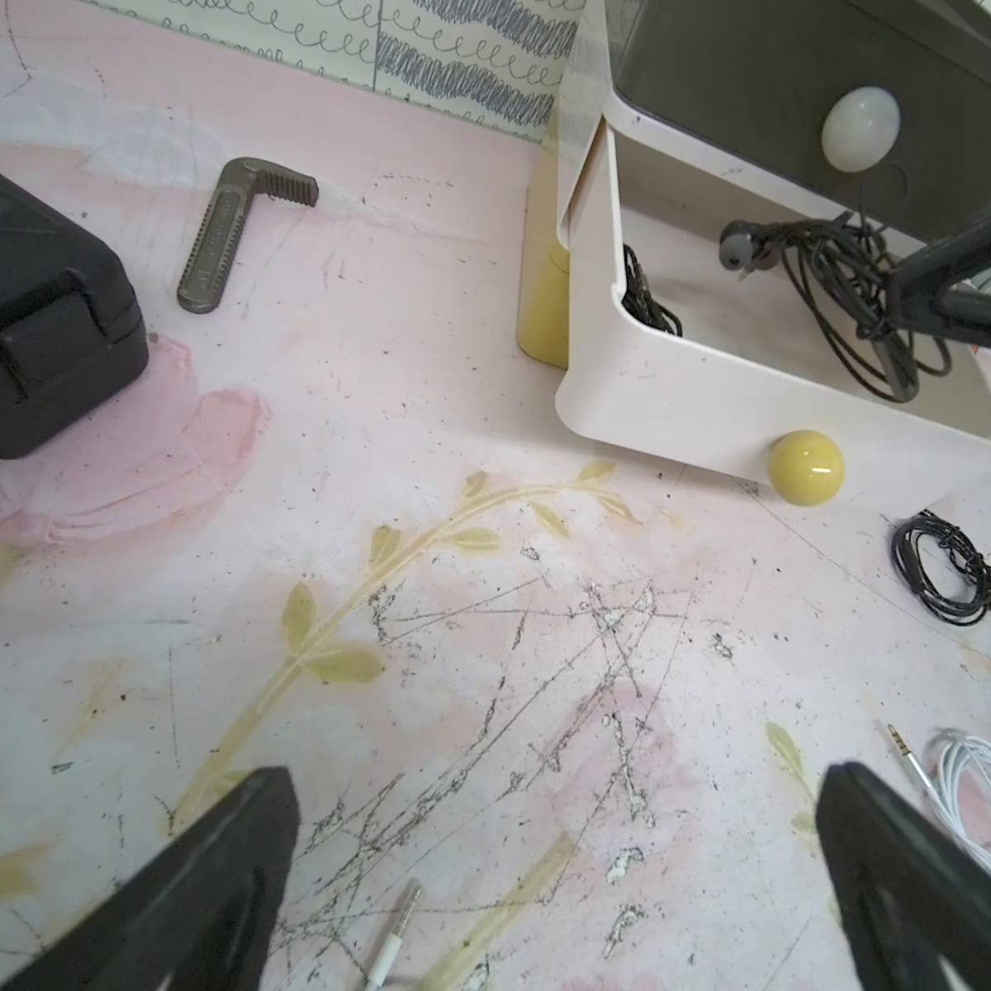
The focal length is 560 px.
Which half of the frame is the worse place to drop a tool that must not touch the part of the white drawer at (x=697, y=397), left or right? Answer: Right
Say the round yellow-green ball knob at (x=808, y=459) is blown rightward. Does it drift toward the middle or the edge of the image? Answer: The edge
